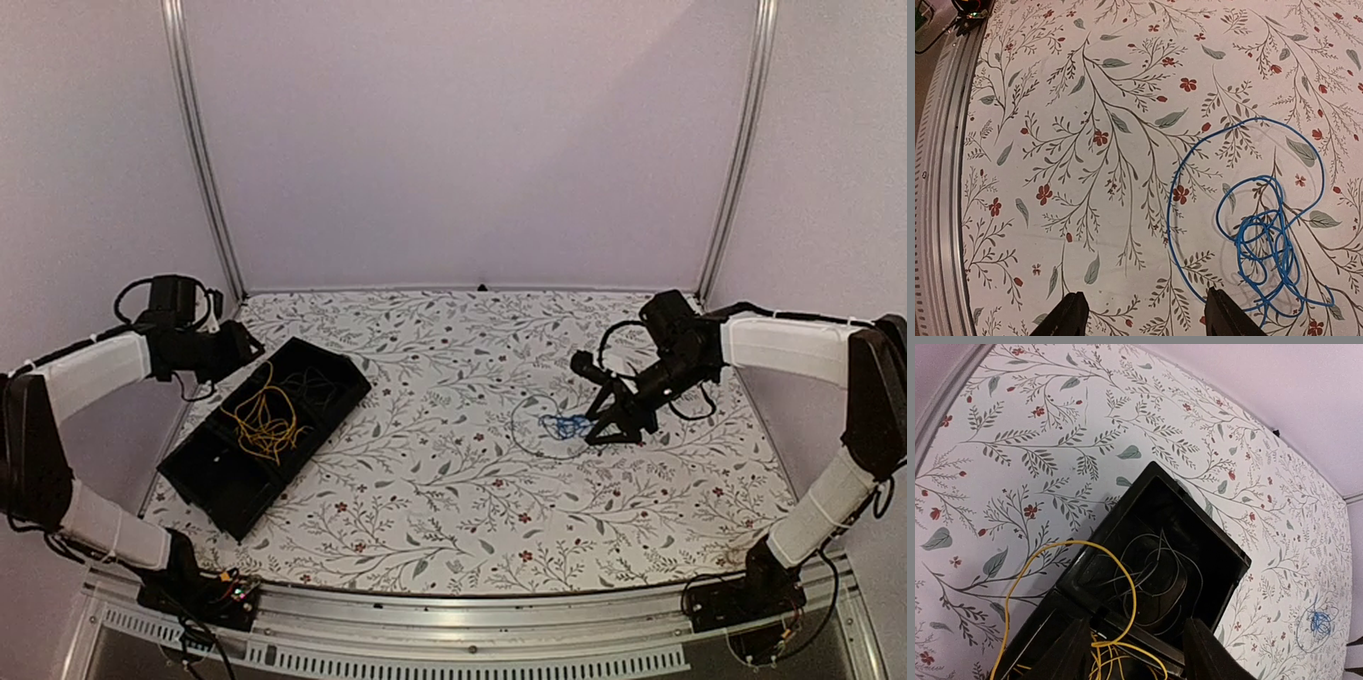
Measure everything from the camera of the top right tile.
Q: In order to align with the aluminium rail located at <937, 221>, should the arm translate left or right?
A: left
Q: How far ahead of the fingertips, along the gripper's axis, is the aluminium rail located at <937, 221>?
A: 5.2 inches
